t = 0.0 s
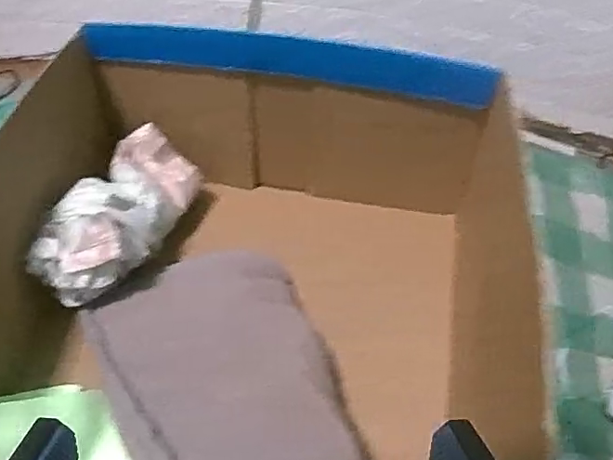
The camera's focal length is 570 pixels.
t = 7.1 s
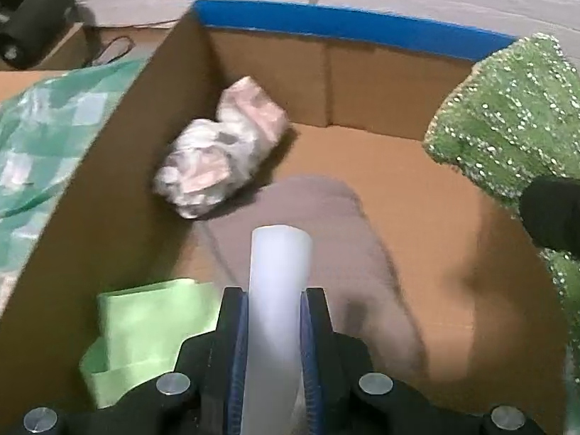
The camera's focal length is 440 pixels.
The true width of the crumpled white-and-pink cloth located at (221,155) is 0.058m.
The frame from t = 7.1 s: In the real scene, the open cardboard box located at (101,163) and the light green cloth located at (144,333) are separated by 0.098m, point to point.
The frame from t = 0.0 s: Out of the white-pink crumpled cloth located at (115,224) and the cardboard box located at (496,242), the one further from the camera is the white-pink crumpled cloth.
